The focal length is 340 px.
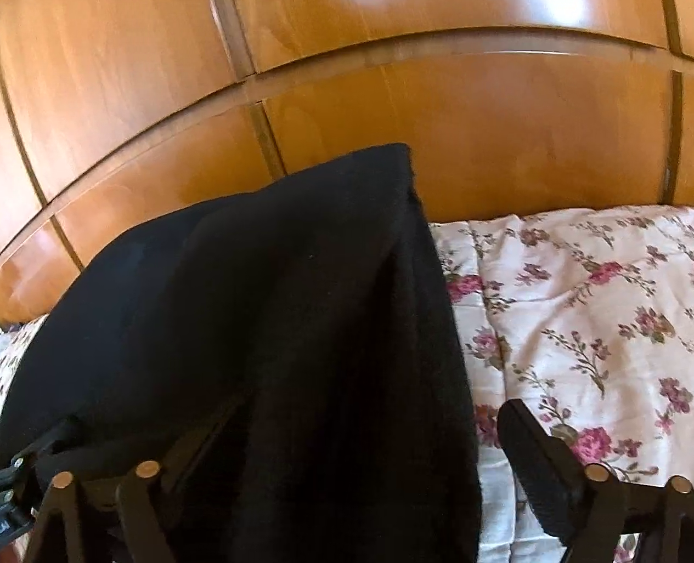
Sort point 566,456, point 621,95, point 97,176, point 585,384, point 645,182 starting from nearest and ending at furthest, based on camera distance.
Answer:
point 566,456 → point 585,384 → point 621,95 → point 645,182 → point 97,176

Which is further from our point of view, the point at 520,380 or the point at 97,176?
the point at 97,176

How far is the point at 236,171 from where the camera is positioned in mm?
271

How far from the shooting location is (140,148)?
264 millimetres

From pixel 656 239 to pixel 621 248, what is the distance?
0.144ft

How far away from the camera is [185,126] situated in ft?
0.818

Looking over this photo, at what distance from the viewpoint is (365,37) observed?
193 millimetres

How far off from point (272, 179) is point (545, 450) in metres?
0.267

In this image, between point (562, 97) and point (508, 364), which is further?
point (562, 97)

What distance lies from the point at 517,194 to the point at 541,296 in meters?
0.108

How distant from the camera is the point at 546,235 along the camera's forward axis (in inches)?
8.58

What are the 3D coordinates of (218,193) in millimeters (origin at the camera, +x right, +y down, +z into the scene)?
(-119, -81, 285)

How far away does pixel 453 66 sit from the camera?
0.194m

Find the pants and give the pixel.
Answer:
[278, 362]

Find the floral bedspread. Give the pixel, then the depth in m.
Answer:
(651, 334), 0.125 m

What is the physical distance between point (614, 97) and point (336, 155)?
0.235 meters

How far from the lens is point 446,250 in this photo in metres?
0.233

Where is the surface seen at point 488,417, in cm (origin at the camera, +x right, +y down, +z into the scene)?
(6.1, 5.8, 12.7)

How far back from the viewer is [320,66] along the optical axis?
210 mm
